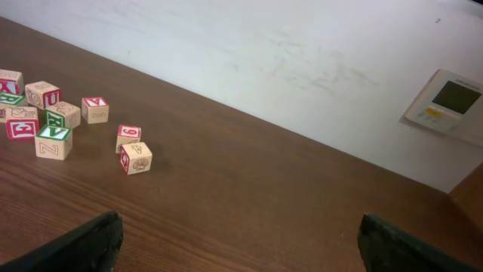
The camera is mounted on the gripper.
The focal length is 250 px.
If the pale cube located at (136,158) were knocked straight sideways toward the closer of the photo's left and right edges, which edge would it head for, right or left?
left

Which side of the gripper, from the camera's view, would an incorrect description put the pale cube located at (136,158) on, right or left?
right

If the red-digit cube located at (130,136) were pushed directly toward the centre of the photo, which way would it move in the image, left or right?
right

